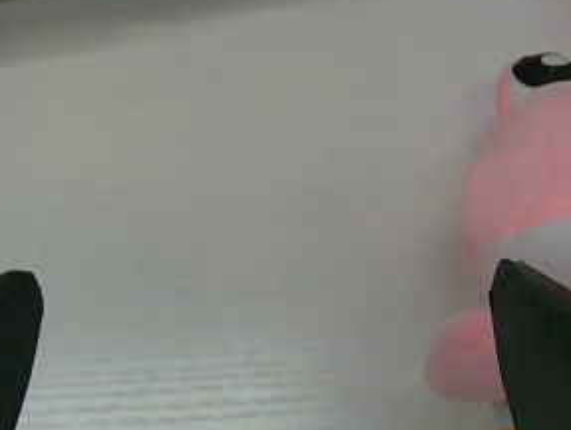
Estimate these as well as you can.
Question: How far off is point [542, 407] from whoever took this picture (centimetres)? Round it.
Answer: Roughly 12 cm.

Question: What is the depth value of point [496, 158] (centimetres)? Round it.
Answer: I'd estimate 26 cm.

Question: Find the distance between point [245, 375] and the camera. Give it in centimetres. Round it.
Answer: Close to 32 cm.

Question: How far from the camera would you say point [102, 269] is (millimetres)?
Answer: Roughly 356 mm from the viewpoint.

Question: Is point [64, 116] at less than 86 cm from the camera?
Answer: yes

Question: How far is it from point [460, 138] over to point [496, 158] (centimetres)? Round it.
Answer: Looks like 8 cm.

